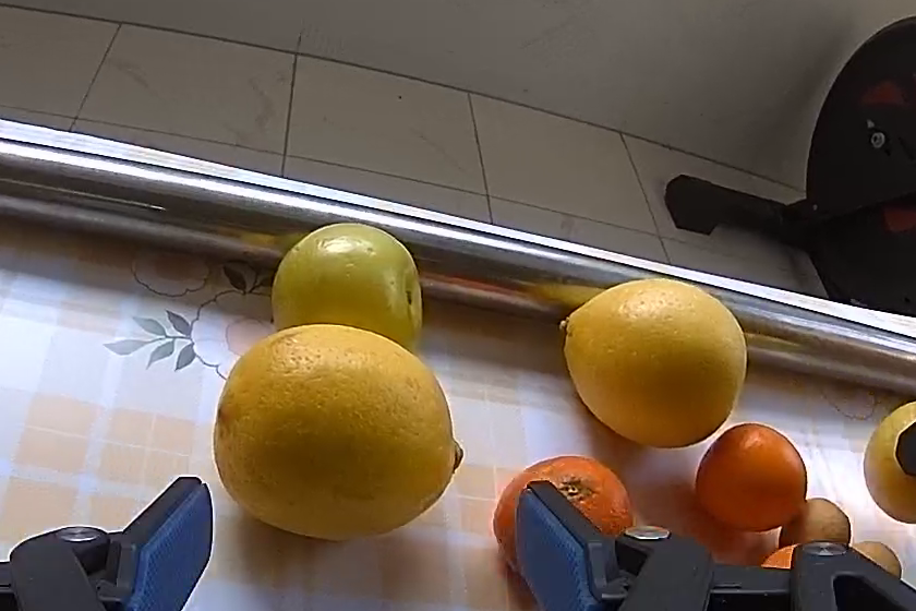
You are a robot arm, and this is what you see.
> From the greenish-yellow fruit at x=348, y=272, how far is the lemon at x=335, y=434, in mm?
Around 60 millimetres
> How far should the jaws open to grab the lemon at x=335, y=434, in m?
Around 0.059 metres
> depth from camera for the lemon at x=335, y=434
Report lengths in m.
Around 0.186 metres
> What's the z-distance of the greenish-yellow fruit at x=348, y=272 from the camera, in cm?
Around 23.2 centimetres
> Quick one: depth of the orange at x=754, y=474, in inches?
Around 9.4 inches
